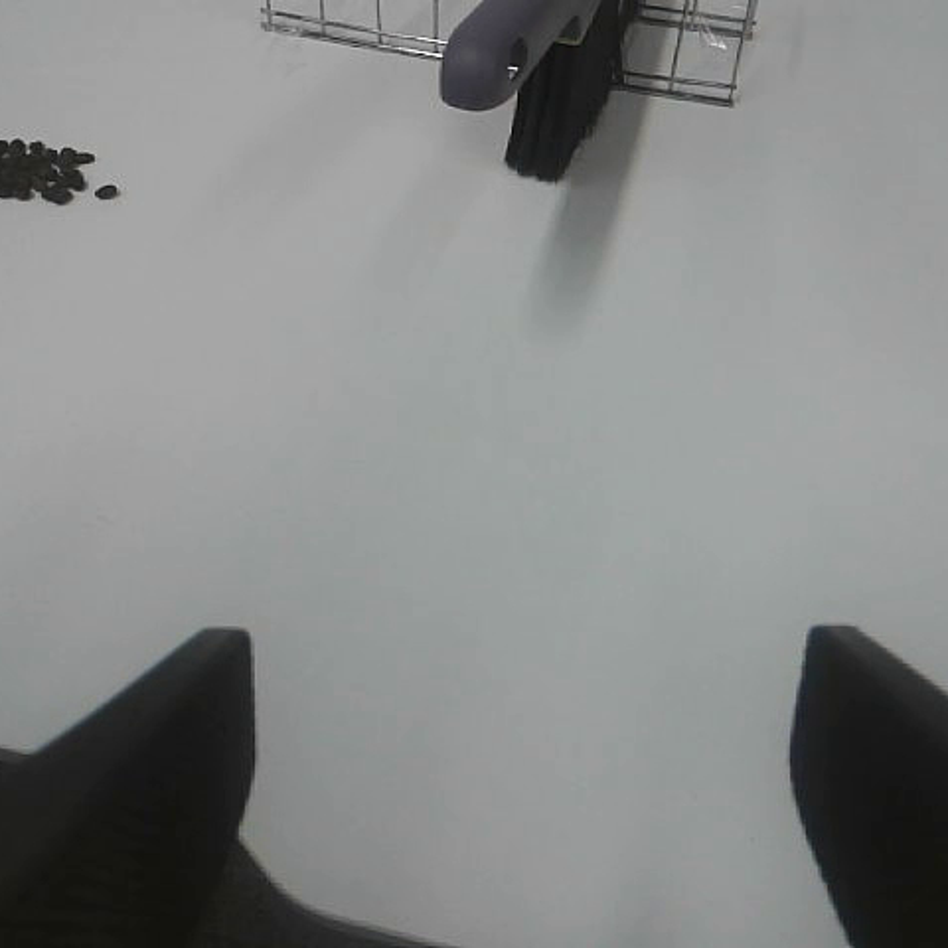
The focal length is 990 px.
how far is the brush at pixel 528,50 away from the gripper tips 12.8 inches
